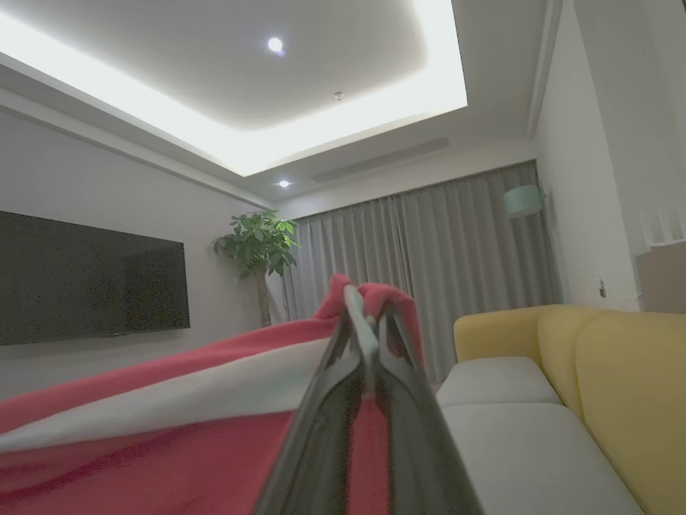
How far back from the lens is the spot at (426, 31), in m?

2.31

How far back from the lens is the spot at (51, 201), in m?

2.32

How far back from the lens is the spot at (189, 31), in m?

2.23

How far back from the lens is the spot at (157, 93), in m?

2.74

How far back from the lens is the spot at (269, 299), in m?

3.74

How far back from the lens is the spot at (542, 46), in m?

2.24

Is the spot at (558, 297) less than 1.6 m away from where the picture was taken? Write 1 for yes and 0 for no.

0

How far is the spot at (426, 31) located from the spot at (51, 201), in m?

2.61

